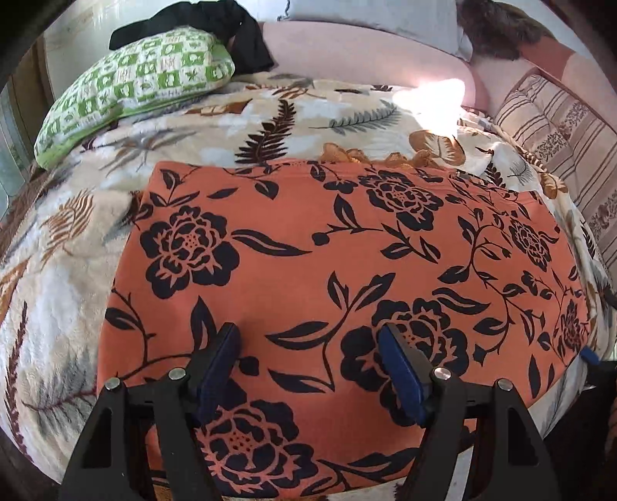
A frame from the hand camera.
Operator: Which is closest to the camera between point (337,387) and point (223,117)? Answer in a sentence.
Robot: Between point (337,387) and point (223,117), the one that comes first in depth is point (337,387).
Operator: What's the distance from my viewpoint to point (201,76)? Answer in a sentence.
Robot: Seen from the camera, point (201,76) lies at a depth of 0.303 m.
Operator: Identify whichever of point (133,204) and point (244,313) lies farther from the camera. Answer in a sentence.
Robot: Between point (244,313) and point (133,204), the one that lies farther from the camera is point (133,204).
Operator: Point (407,218) — depth? Answer in a sentence.
Robot: Along the camera's viewing axis, point (407,218) is 0.166 m out.
Operator: How far away does point (466,298) sit from the point where this was shot? Answer in a sentence.
Robot: Looking through the camera, point (466,298) is about 0.128 m away.
Operator: Measure point (201,76) to point (466,298), straight line. Answer in a sentence.
Robot: A straight line from point (201,76) to point (466,298) would be 0.512 m long.
